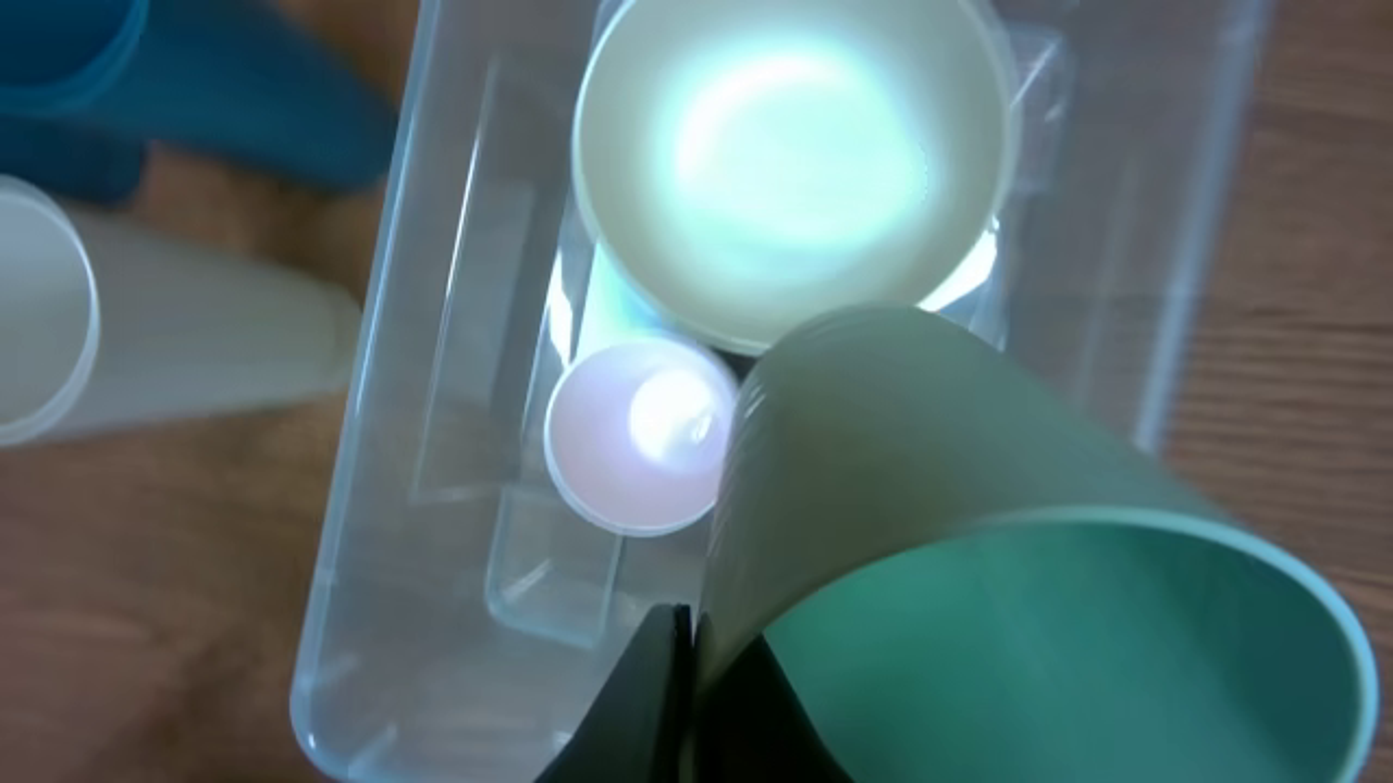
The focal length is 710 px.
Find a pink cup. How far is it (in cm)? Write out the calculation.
Position in the image: (640, 409)
Edges: (615, 532), (655, 338)
Apparent span = sqrt((655 - 615)^2 + (532 - 338)^2) = 198 px
Physical span ≈ 7.6 cm
Distance from the camera = focal length * physical span / apparent span = 710 * 7.6 / 198 = 27.3 cm
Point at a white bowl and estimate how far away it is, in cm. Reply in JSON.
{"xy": [795, 140], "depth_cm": 32.1}
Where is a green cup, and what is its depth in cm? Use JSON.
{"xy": [1028, 618], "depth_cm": 11.5}
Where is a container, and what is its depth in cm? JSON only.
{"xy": [482, 599], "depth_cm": 39.6}
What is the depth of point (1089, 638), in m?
0.107
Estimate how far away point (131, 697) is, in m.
0.436
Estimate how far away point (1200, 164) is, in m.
0.335
